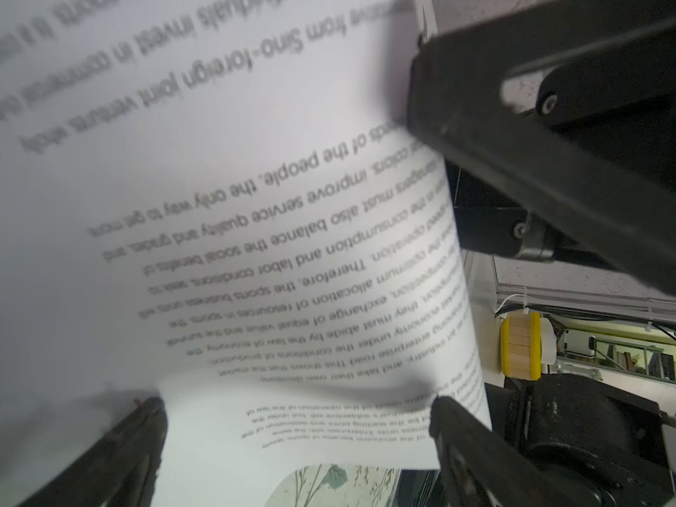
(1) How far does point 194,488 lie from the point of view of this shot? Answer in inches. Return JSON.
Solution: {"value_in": 4.1}
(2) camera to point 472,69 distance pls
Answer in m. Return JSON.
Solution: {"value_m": 0.058}
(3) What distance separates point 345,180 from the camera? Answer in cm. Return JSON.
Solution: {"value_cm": 6.3}
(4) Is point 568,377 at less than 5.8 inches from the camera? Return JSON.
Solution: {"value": false}
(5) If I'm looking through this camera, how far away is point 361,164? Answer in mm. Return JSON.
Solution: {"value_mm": 63}
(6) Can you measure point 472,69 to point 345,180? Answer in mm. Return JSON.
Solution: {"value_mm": 30}
